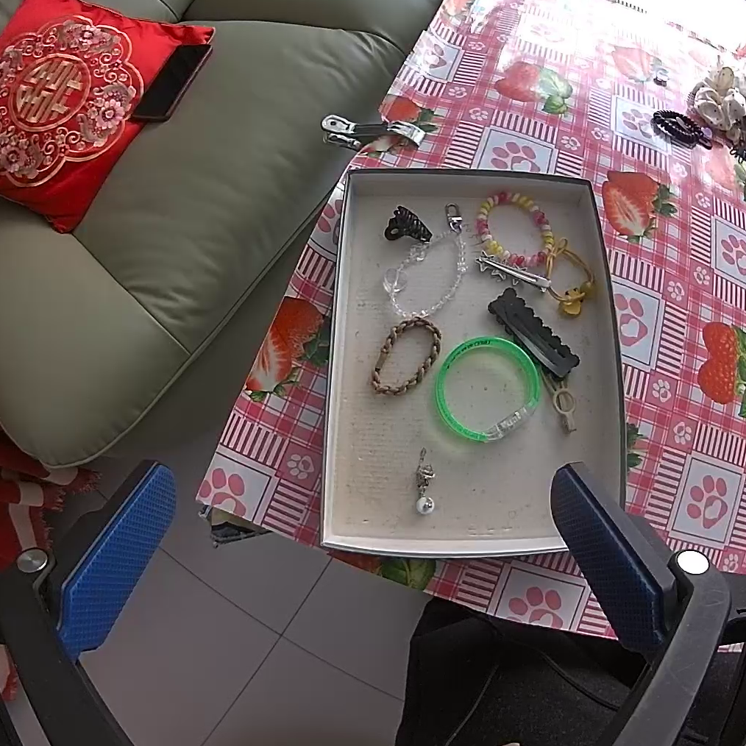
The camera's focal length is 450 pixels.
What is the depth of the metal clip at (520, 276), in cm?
36.3
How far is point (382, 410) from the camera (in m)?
0.330
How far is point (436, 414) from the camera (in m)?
0.325
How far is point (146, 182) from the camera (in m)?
0.552
